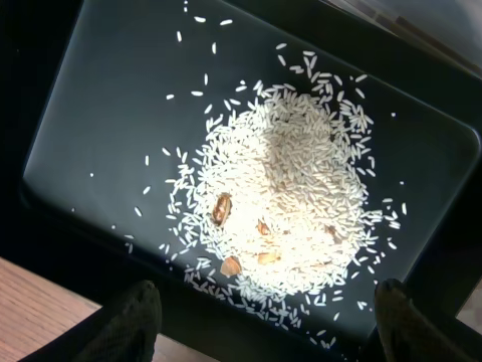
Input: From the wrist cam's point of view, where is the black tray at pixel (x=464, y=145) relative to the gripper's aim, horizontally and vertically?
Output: Right by 11.9 centimetres and up by 0.7 centimetres
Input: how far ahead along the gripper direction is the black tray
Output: ~11.1 centimetres
